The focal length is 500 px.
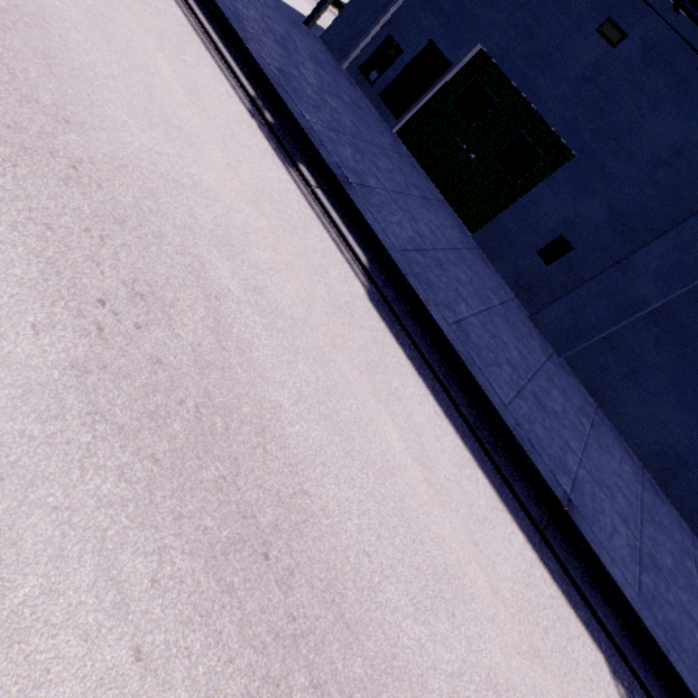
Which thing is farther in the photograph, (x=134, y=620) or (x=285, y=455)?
(x=285, y=455)

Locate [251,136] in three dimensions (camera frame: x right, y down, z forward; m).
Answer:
(-1.29, -2.82, 6.23)

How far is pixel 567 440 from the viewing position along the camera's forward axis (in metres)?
7.66

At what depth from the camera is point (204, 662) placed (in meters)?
2.65

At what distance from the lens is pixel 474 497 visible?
213 inches

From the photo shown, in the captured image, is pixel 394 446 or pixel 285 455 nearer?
pixel 285 455

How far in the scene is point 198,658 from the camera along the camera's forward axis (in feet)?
8.65

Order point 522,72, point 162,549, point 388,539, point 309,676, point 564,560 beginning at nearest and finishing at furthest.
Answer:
point 162,549, point 309,676, point 388,539, point 564,560, point 522,72

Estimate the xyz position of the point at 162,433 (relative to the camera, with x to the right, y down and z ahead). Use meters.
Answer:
(-1.16, 0.51, 3.10)

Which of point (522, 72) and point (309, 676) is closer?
point (309, 676)

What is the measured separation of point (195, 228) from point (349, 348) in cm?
196

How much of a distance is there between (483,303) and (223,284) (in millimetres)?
5396

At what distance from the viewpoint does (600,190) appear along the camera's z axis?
920 cm

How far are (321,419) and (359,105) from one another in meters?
8.21

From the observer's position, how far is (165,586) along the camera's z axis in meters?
2.68

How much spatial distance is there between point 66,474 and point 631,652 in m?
6.11

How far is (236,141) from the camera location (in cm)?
585

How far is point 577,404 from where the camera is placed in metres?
9.06

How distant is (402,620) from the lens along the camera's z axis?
3.80 metres

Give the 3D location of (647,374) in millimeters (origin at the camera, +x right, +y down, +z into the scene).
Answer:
(5319, 397, 9492)

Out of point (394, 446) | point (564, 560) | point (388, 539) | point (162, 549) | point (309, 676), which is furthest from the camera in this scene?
point (564, 560)

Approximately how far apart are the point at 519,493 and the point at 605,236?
5663 mm

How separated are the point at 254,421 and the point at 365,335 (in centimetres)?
217
